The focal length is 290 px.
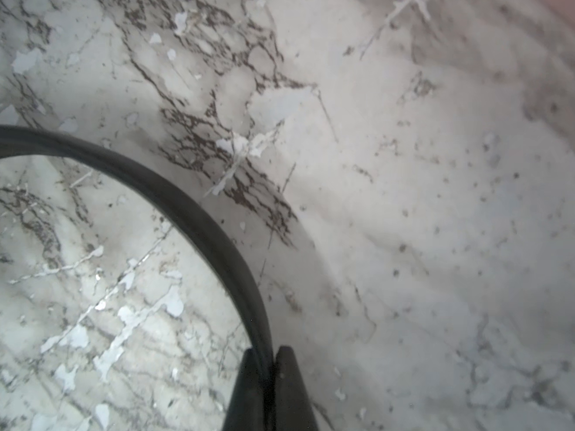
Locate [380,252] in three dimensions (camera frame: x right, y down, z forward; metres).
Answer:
(0.034, 0.012, 0.115)

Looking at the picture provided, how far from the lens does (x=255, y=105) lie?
11.2 centimetres

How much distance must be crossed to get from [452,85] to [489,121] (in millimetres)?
19

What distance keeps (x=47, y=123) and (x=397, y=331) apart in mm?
156

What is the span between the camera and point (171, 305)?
0.111m

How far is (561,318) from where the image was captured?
119 mm

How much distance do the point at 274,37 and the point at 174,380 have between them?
0.426 ft

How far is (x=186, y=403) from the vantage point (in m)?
0.112

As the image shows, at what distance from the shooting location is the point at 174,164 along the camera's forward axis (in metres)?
0.110

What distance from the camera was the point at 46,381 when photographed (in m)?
0.108

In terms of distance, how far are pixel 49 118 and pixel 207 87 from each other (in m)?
0.065

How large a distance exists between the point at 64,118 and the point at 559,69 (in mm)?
193

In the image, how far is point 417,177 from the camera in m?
0.116

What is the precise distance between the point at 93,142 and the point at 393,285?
127mm

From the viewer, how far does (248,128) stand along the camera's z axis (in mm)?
112

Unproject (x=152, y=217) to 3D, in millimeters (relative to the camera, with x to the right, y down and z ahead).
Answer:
(-53, 1, 110)

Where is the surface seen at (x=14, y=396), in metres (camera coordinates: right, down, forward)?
(-0.107, 0.066, 0.108)

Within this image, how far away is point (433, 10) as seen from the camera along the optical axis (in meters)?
0.115
